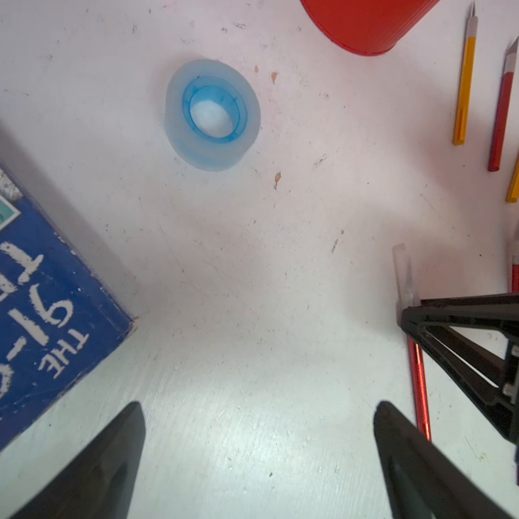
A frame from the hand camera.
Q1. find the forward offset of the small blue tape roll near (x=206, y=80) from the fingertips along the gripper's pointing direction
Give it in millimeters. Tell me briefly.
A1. Close to 113 millimeters.

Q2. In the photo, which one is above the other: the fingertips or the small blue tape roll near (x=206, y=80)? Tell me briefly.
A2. The small blue tape roll near (x=206, y=80) appears above the fingertips in the photo.

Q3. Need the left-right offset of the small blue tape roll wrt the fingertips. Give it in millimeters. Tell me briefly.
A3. 27 millimeters to the left.

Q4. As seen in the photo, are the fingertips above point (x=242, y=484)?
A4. Yes.

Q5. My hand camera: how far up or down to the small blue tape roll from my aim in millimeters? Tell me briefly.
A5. You need 96 millimeters up.

